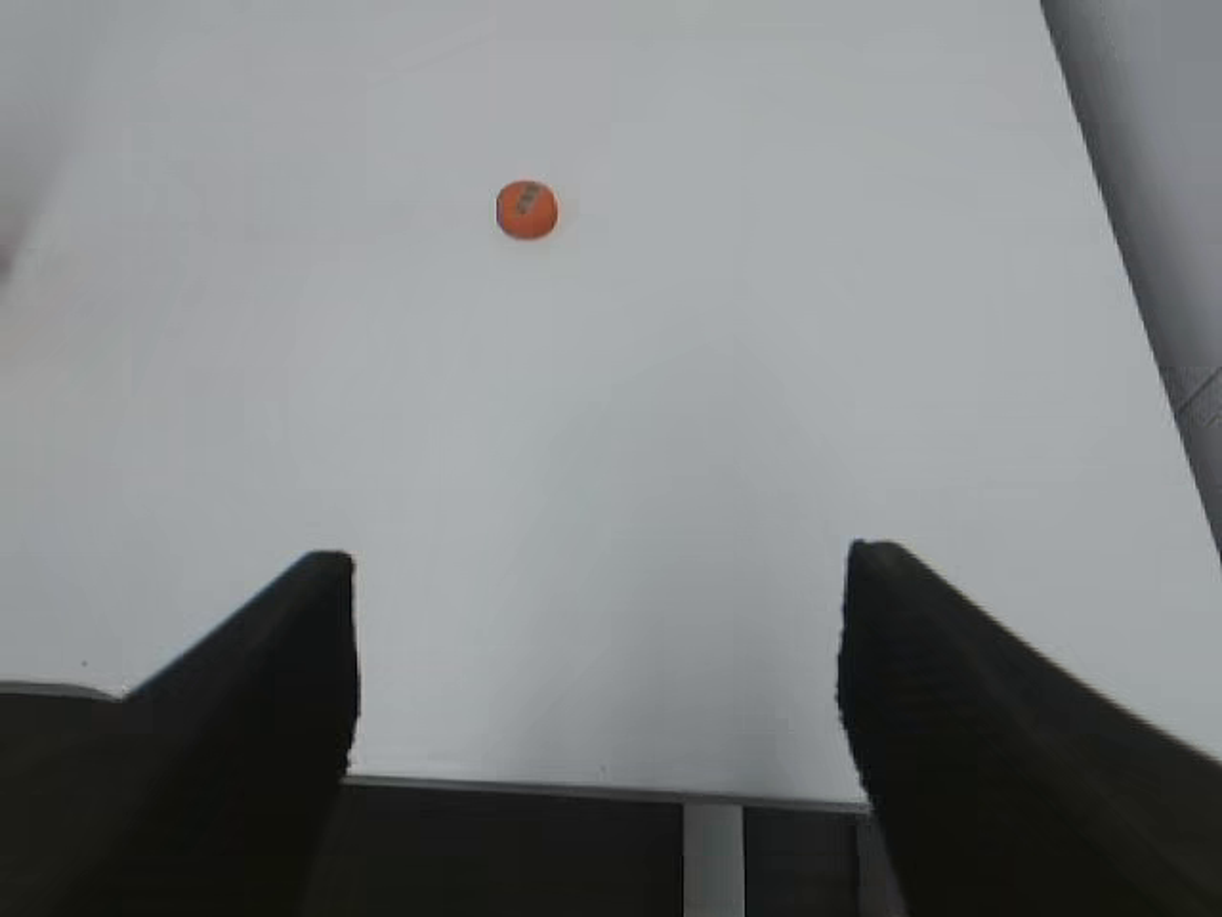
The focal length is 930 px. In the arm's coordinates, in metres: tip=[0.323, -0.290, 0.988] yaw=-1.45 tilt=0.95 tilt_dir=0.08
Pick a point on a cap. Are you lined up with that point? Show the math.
Cap: at (526, 207)
Where the gripper would land if it went straight down: (563, 839)
Gap right in the image ≈ -0.020 m
Gap up in the image ≈ 0.275 m
Image right, in the arm's axes = (cos(yaw), sin(yaw)) = (cos(-1.45), sin(-1.45)) = (0.121, -0.993)
Image up, in the arm's axes = (-sin(yaw), cos(yaw)) = (0.993, 0.121)
Move = gap right × image right + gap up × image up = -0.020 × (0.121, -0.993) + 0.275 × (0.993, 0.121) = (0.271, 0.053) m
Goal = tip + move = (0.323, -0.290) + (0.271, 0.053) = (0.594, -0.237) m
Length of the move = √(0.271² + 0.053²) = 0.276 m
Lined up (within 0.02 m)? 0.276 ≥ 0.02, so no
